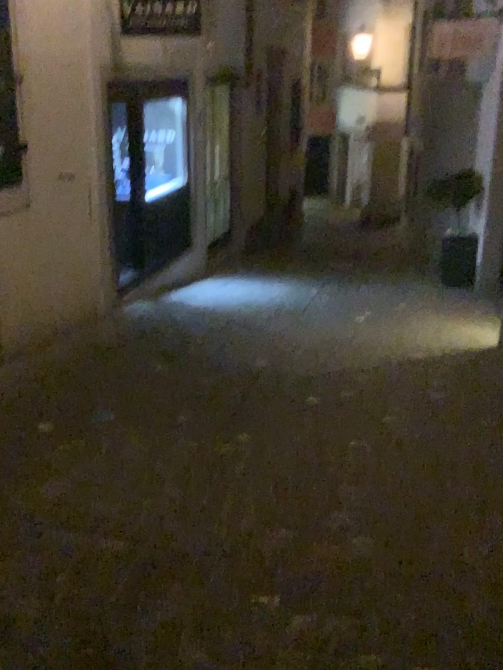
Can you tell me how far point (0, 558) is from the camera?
2903 millimetres

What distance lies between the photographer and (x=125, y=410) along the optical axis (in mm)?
4164

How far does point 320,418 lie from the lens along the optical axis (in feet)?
14.0

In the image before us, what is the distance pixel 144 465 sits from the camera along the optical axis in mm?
3805

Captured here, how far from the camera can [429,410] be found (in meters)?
4.40

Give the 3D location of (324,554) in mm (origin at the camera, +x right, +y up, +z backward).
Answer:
(267, -806, -3017)

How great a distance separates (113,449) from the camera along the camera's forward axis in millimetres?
3909

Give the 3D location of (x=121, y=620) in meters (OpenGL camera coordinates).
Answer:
(-0.41, -0.91, -2.59)

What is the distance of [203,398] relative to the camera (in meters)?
4.41

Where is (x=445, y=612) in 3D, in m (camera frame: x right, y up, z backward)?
(0.62, -0.89, -2.64)

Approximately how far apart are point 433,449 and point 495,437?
365mm

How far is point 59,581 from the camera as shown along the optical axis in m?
2.78

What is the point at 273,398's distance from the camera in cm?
447
